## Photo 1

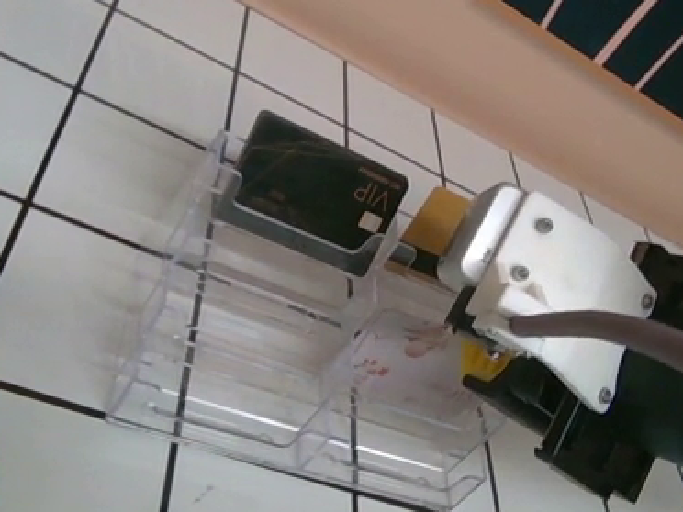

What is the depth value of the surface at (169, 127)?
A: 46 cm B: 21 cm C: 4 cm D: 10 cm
A
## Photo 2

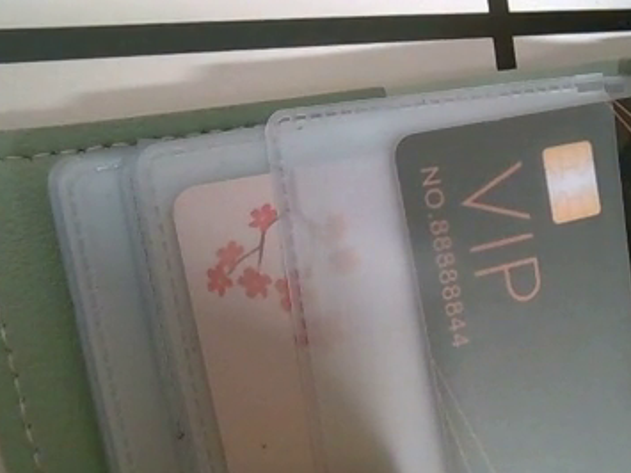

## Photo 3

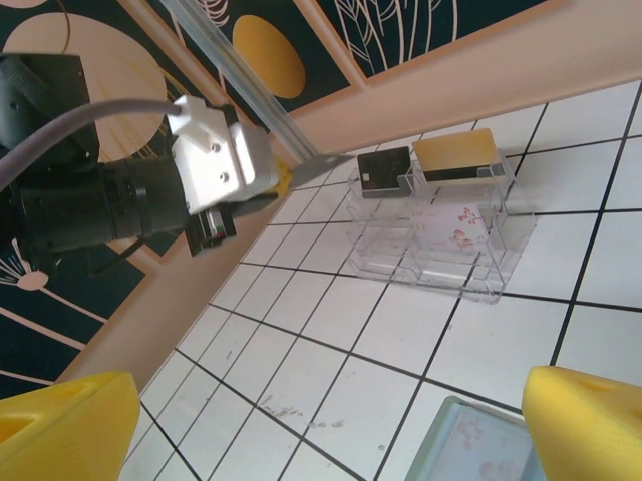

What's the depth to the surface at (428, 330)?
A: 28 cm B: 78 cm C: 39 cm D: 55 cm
C
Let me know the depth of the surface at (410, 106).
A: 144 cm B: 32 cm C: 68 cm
C
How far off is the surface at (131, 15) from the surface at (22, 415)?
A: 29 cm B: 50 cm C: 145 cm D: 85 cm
D
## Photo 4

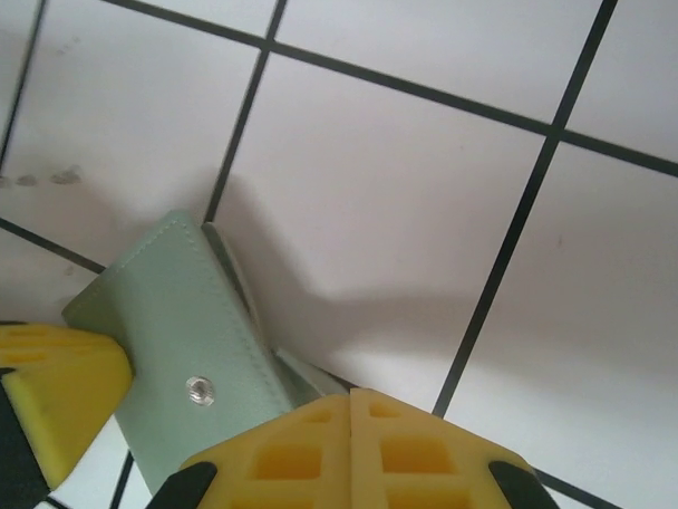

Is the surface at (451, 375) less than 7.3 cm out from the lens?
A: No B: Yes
A
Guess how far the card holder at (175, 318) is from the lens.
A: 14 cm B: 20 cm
A
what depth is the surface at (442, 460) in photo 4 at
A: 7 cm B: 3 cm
A
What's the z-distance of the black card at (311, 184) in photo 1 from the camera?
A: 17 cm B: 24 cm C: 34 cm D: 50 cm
C
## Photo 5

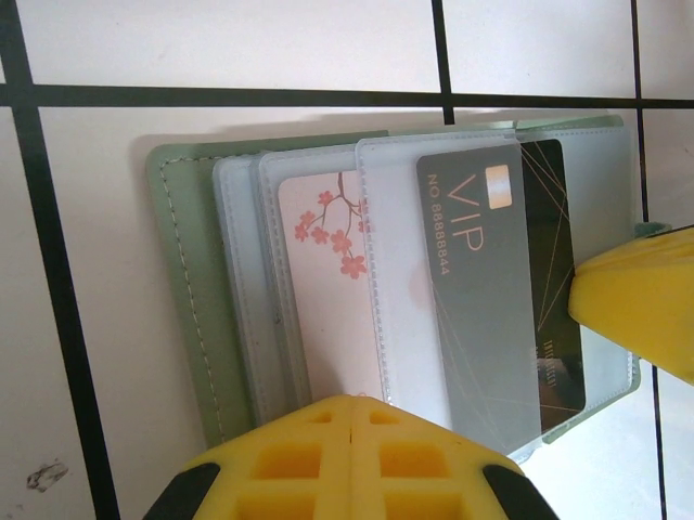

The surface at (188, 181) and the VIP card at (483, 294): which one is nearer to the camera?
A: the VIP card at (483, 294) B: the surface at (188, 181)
B
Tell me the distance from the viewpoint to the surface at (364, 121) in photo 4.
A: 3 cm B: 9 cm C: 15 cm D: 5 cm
C
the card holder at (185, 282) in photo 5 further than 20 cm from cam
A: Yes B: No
B
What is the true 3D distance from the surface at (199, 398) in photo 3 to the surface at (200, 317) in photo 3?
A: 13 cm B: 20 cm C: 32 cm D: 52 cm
B
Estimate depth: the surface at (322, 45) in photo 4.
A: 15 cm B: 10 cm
A
